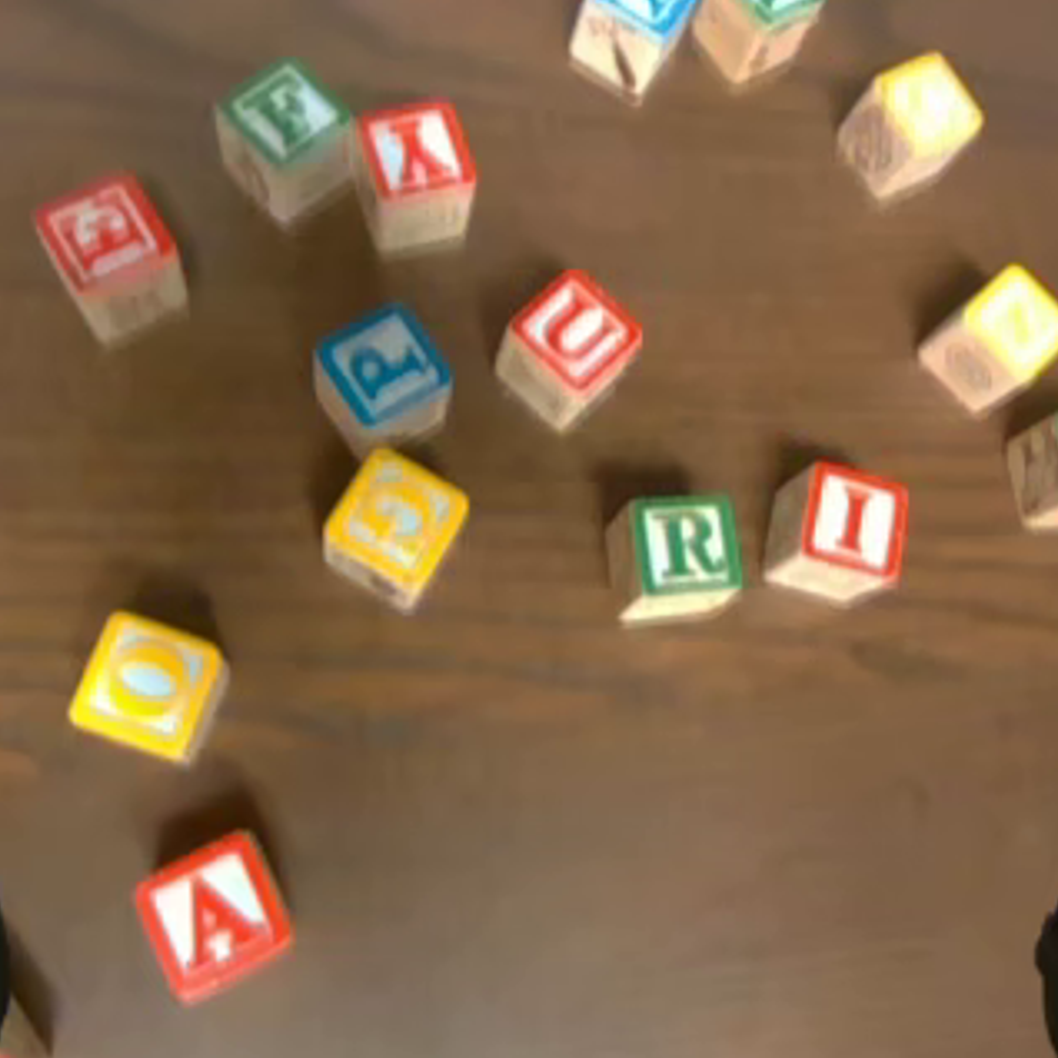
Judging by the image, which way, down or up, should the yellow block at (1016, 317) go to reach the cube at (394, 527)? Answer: down
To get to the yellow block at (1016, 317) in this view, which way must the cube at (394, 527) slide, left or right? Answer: right
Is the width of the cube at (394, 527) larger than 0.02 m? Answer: yes
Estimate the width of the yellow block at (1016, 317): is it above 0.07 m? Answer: no
